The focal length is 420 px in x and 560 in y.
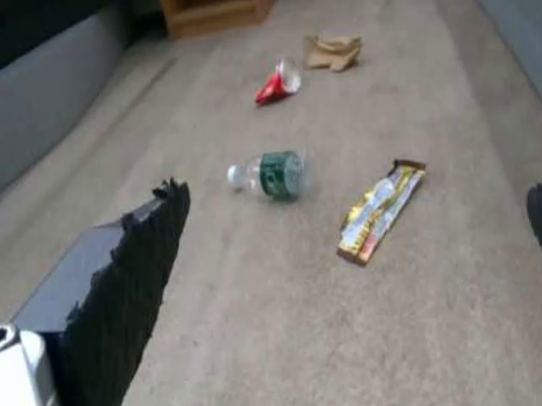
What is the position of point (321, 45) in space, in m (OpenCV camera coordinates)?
(0.147, -0.337, 1.171)

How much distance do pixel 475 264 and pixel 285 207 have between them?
33.4 cm

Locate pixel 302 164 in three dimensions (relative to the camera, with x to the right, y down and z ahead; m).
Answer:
(0.059, -0.051, 0.734)

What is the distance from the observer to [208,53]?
155.3 cm

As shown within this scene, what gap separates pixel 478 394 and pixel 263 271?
0.328 metres

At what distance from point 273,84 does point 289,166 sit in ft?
1.291

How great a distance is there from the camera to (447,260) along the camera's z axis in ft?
1.811

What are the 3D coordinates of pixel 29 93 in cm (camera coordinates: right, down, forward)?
(-61.7, -21.4, 115.8)

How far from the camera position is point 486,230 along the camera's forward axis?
0.573 m

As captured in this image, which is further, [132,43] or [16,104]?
[132,43]

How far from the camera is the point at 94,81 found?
1.463 metres

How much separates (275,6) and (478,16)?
91.8cm

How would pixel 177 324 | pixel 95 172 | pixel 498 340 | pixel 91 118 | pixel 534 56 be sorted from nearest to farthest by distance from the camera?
pixel 498 340, pixel 177 324, pixel 534 56, pixel 95 172, pixel 91 118

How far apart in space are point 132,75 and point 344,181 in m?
1.061

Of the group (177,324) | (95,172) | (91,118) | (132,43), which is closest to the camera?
(177,324)

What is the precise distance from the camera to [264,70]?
4.207 ft

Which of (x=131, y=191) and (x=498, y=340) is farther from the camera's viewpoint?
(x=131, y=191)

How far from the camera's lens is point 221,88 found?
1.262 meters

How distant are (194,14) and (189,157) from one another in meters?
0.924

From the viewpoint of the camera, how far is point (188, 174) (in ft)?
3.034

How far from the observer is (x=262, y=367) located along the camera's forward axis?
517 millimetres

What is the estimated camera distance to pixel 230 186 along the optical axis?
0.842 meters

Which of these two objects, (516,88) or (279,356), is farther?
(516,88)
